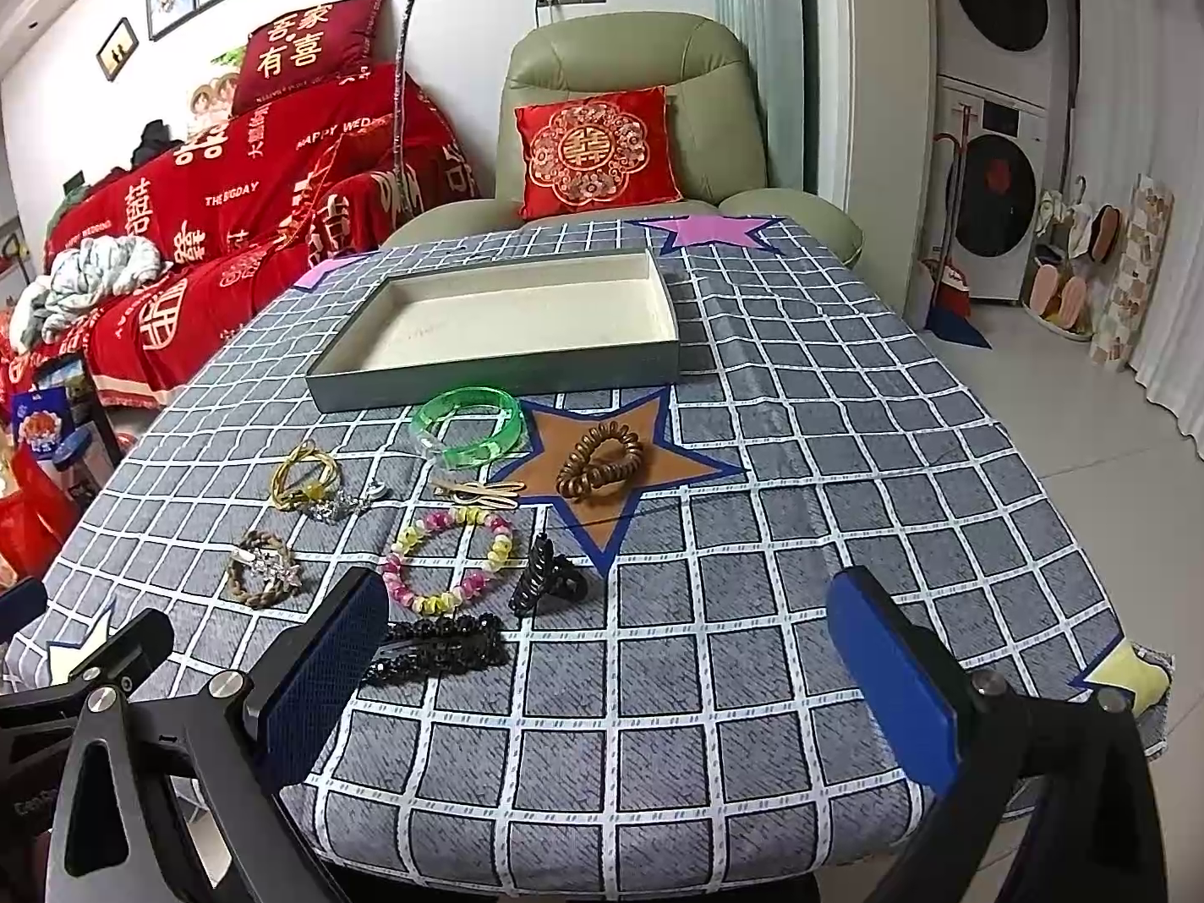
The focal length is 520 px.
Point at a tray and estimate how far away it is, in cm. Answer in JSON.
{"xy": [560, 321], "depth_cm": 46.0}
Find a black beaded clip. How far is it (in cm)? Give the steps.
Location: (550, 573)
Opposite edges: (522, 572), (585, 597)
Size in pixels = sqrt((585 - 522)^2 + (597 - 572)^2) = 68 px
Real size: about 3.1 cm
Depth = focal length * real size / size in pixels = 520 * 3.1 / 68 = 23.7 cm
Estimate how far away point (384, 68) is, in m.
1.41
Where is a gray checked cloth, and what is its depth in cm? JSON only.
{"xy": [677, 730], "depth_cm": 17.9}
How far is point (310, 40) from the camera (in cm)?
126.4
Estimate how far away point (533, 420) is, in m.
0.35
